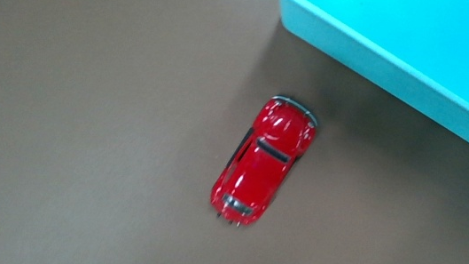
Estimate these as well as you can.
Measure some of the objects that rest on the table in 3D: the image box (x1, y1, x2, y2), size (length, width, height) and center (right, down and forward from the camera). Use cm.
- red toy car: [210, 95, 317, 225], [11.0, 4.6, 2.7], [2.3, 2.4, 28.1] cm

